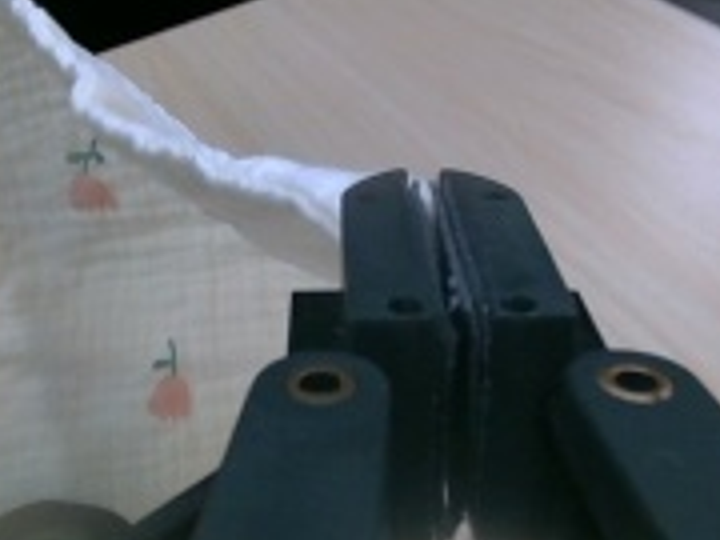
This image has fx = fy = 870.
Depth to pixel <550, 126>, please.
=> By my estimate, pixel <550, 126> is 51 centimetres from the camera.
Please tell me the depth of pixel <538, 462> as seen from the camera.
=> Pixel <538, 462> lies at roughly 8 centimetres from the camera.
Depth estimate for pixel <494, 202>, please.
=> Pixel <494, 202> is at a depth of 10 centimetres.
